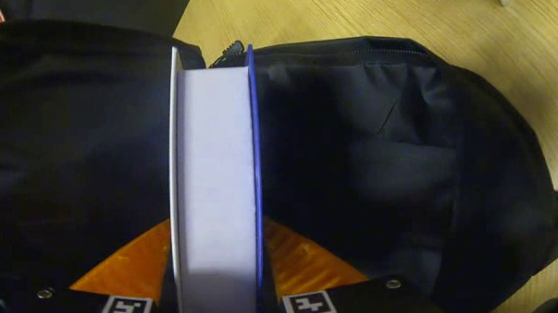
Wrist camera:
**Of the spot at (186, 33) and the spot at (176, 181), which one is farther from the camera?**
The spot at (186, 33).

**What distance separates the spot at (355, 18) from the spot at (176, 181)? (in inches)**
Around 7.5 inches.

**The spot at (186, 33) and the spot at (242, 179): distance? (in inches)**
Around 19.8 inches.

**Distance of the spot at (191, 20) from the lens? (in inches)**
Around 19.2 inches.

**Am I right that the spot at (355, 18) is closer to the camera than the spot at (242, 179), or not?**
Nope.

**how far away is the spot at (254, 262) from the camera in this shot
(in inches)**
Around 4.6 inches.

